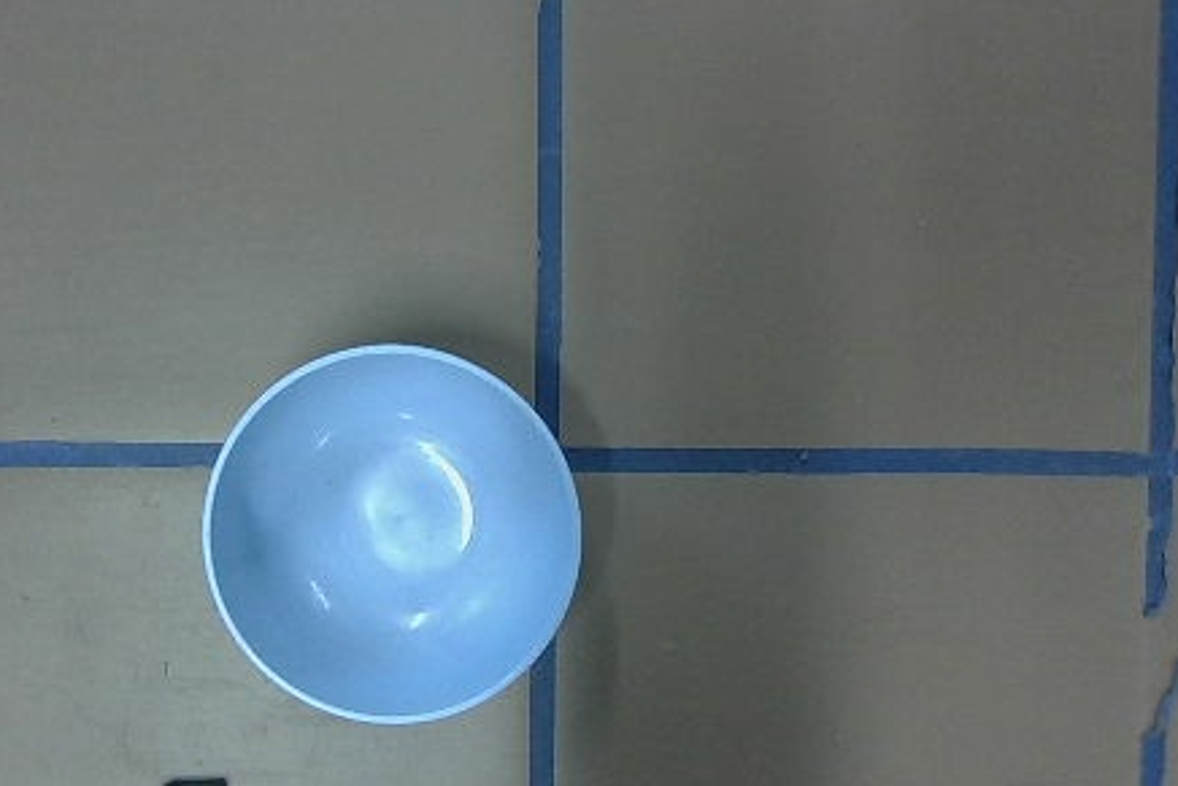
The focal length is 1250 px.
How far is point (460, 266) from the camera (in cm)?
50.2
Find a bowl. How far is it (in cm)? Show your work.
Position in the image: (393, 517)
Opposite edges: (203, 534), (579, 534)
Size in pixels = 579 - 203 = 376 px
Physical size ≈ 13.8 cm
Depth = focal length × physical size / size in pixels = 1250 × 13.8 / 376 = 45.9 cm
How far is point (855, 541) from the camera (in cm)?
49.7
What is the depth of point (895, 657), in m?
0.498
